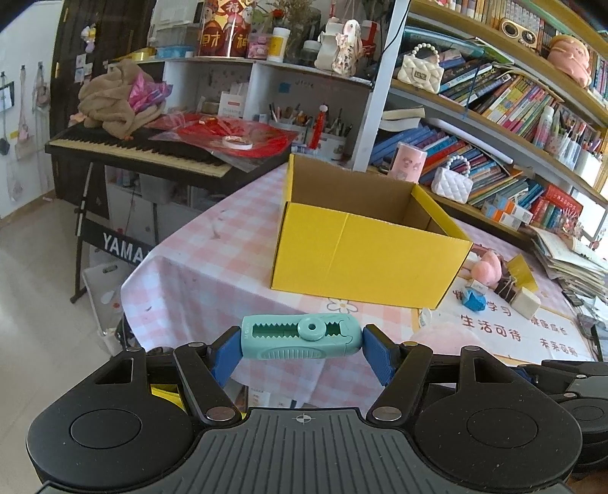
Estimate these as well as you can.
For the keyboard piano to get to the open yellow cardboard box at (365, 247), it must be dragged across the image to the right.
toward the teal plastic correction-tape case at (300, 336), the camera-relative depth direction for the keyboard piano: closer
To place the teal plastic correction-tape case at (300, 336) at the keyboard piano, the robot would have to move it horizontally to the left in the image.
the depth move for the keyboard piano to reach the open yellow cardboard box at (365, 247), relative to the camera, is closer
